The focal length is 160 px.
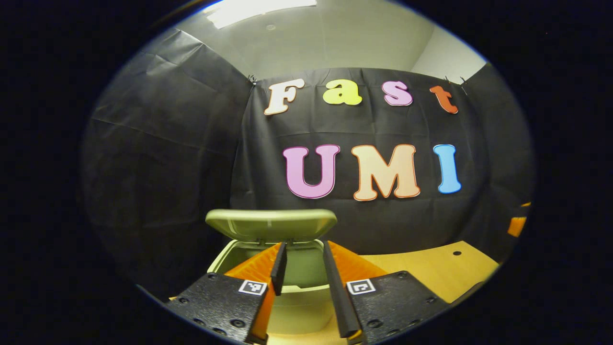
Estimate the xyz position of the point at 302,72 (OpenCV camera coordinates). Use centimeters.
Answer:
(-3.0, -84.9, 88.2)

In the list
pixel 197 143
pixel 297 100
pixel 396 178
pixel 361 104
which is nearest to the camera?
pixel 197 143

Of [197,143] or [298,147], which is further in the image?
[298,147]

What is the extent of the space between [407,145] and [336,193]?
46.5 cm

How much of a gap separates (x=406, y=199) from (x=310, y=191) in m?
0.502

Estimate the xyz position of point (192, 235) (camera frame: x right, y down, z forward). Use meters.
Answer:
(-0.541, 0.331, 0.512)

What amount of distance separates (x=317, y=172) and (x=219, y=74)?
888 millimetres

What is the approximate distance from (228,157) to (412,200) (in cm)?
105.2

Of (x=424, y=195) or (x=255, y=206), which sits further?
(x=255, y=206)

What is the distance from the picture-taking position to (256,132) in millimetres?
908

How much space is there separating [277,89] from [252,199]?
880 millimetres

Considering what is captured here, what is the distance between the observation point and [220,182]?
75.7 centimetres

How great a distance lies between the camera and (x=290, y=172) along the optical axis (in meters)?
0.812

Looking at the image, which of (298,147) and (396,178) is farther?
(298,147)

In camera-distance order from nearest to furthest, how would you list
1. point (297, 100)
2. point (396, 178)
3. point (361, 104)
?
point (396, 178) → point (361, 104) → point (297, 100)

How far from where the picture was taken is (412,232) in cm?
60.9

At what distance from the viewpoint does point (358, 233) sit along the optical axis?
70.0cm

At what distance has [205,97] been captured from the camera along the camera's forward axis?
55.2cm

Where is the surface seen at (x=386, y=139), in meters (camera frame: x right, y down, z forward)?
(0.411, -0.204, 0.686)

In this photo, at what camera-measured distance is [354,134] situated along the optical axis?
738 mm

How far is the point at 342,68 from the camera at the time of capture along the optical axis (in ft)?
2.637

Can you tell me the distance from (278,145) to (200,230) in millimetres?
685

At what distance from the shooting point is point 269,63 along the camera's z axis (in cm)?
97.6
